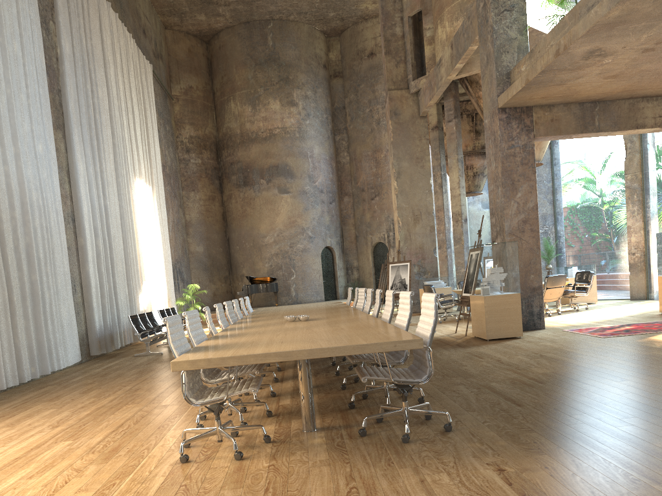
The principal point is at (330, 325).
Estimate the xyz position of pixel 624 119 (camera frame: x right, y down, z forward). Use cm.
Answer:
(508, -355, 982)

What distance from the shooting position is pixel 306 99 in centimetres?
2293

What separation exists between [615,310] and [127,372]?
10.1 m

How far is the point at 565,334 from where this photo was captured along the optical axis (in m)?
9.11

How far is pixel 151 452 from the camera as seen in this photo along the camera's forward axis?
4.31m

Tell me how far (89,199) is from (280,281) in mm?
11769

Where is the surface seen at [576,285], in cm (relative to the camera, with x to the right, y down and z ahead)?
(582, -94, 1344)

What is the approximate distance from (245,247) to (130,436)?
19.1 m

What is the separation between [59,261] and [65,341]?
1.41 meters

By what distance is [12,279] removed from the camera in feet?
27.1

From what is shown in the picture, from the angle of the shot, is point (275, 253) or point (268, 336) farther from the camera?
point (275, 253)

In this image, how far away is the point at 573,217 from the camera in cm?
3268

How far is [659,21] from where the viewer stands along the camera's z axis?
6620 mm

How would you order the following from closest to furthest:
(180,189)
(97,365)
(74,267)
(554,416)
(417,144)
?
1. (554,416)
2. (97,365)
3. (74,267)
4. (417,144)
5. (180,189)

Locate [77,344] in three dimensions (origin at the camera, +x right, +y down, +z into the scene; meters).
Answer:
(-4.69, 0.37, 10.51)

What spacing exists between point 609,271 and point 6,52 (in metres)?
31.2

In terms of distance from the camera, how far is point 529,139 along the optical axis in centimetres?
976

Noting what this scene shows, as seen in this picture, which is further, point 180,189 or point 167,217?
point 180,189

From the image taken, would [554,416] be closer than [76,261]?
Yes

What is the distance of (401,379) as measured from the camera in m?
4.02

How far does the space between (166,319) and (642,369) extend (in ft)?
15.5

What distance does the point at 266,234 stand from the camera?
904 inches

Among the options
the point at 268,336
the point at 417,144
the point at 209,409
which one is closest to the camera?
the point at 209,409
